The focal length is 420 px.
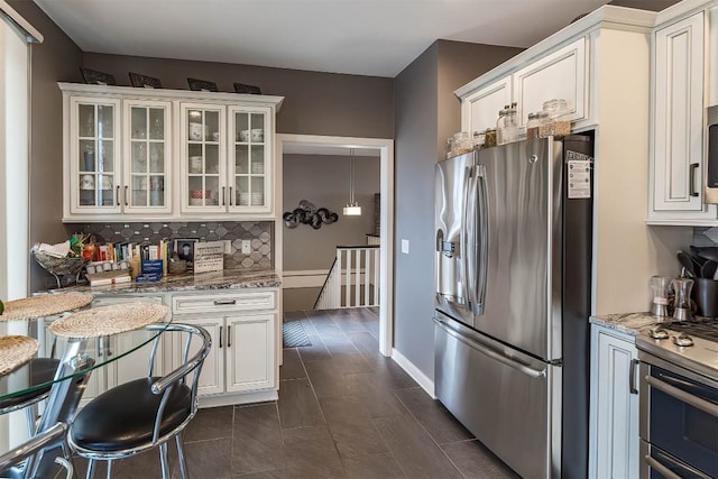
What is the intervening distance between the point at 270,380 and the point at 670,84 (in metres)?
3.03

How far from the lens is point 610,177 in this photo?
2.06m

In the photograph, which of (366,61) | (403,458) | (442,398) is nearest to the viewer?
(403,458)

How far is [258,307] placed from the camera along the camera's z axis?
124 inches

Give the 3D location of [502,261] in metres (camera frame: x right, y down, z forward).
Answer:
(0.80, 0.13, 2.38)

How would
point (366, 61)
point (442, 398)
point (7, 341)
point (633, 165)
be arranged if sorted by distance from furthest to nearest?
1. point (366, 61)
2. point (442, 398)
3. point (633, 165)
4. point (7, 341)

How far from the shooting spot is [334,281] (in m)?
6.51

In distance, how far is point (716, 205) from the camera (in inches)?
73.0

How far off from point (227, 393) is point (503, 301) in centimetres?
207

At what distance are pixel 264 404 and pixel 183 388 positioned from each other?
1.46m

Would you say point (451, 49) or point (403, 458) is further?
point (451, 49)

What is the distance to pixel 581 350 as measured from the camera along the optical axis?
2.10 meters

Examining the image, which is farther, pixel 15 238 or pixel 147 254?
pixel 147 254

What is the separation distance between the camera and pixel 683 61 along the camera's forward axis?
197 cm

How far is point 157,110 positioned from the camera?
3275mm

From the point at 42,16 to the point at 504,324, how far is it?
3485mm

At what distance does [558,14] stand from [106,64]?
3.51m

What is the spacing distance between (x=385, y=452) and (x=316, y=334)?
2.52 m

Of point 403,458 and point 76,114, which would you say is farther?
point 76,114

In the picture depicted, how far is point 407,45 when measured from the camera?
11.1ft

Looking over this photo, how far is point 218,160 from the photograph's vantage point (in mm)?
3416

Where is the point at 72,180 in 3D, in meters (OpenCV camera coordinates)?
(-2.11, -0.44, 3.13)

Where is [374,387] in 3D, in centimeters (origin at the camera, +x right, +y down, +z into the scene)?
(12, 122, 351)
